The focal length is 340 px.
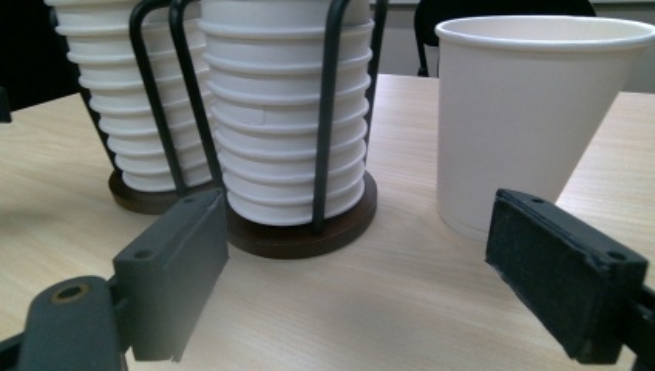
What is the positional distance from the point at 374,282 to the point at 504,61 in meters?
0.12

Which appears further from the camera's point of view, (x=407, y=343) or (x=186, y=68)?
(x=186, y=68)

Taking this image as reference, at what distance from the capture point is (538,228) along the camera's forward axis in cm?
7.7

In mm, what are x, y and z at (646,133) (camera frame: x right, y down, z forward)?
(289, -46, 302)

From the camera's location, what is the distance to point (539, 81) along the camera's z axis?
136 mm

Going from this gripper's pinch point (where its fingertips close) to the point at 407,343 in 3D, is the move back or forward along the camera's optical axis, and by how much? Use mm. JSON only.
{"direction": "forward", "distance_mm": 27}

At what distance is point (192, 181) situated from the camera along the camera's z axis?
228mm

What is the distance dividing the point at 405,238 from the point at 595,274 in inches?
5.26

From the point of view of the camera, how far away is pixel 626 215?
204mm

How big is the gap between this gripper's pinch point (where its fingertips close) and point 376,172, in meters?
0.15

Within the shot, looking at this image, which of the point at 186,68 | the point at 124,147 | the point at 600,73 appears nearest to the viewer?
the point at 600,73

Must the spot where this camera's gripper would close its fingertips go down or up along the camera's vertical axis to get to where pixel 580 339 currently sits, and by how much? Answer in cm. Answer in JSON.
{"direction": "down", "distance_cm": 2.4}

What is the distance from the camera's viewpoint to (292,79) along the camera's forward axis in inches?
5.70

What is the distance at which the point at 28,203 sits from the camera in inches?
9.60

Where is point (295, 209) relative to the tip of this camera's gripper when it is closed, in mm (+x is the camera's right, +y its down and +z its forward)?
(-25, 6, 65)

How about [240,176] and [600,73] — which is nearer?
[600,73]

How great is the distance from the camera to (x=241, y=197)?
181mm

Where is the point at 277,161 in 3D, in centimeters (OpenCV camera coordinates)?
(-2.4, -1.1, 16.4)

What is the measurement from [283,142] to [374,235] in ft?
0.26

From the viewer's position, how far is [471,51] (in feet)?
0.47

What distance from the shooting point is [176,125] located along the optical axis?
0.20m

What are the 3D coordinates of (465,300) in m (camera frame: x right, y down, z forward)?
(0.065, 0.054, 0.157)

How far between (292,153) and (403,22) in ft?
4.76

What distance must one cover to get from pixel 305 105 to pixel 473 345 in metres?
0.12

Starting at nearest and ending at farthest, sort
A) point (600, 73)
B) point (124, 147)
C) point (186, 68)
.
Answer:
1. point (600, 73)
2. point (186, 68)
3. point (124, 147)

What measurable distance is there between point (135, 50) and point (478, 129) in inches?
6.96

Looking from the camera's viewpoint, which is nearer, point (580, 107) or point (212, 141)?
point (580, 107)
